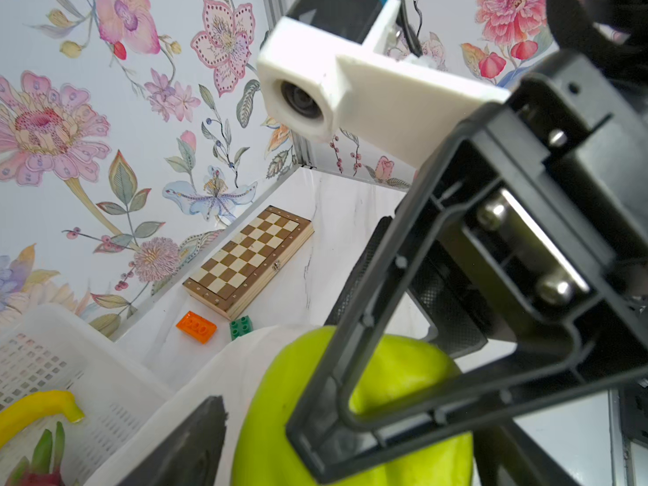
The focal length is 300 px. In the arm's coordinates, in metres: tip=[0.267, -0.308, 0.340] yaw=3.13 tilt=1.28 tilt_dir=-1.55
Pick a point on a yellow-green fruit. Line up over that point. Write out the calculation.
Yellow-green fruit: at (421, 485)
Where the gripper would land: (345, 416)
Error right in the picture ~ 0.019 m
Error up in the picture ~ -0.020 m
Picture right, in the arm's axes = (cos(yaw), sin(yaw)) = (cos(3.13), sin(3.13)) = (-1.000, 0.012)
Picture up, in the arm's axes = (-sin(yaw), cos(yaw)) = (-0.012, -1.000)
Move = error right * picture right + error up * picture up = 0.019 * (-1.000, 0.012) + (-0.020) * (-0.012, -1.000) = (-0.019, 0.020) m
Goal = tip + move = (0.267, -0.308) + (-0.019, 0.020) = (0.248, -0.288) m
Distance to move = sqrt((-0.019)**2 + 0.020**2) = 0.028 m
Lined up to begin with (within 0.02 m)? 0.028 >= 0.02, so no
